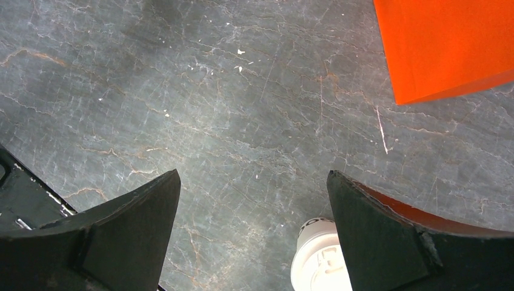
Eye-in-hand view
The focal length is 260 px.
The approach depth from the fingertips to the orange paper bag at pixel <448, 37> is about 0.149 m.
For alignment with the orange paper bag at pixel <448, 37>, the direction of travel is right.
